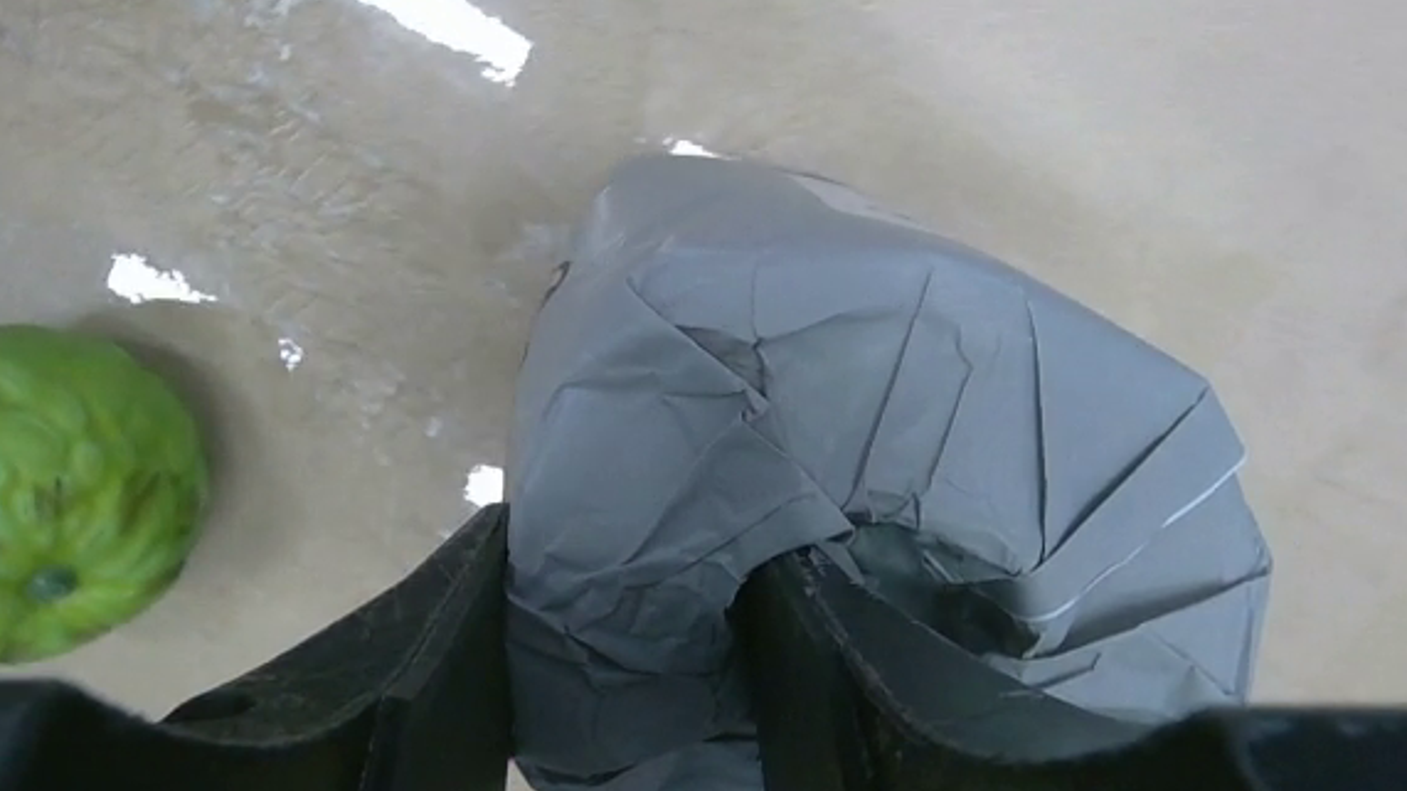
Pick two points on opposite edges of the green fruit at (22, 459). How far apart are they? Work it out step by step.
Actual size ≈ 7.0 cm
Opposite edges: (22, 326), (22, 661)
Apparent size = 661 - 326 = 335 px
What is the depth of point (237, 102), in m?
0.231
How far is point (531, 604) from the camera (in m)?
0.126
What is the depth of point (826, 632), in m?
0.092
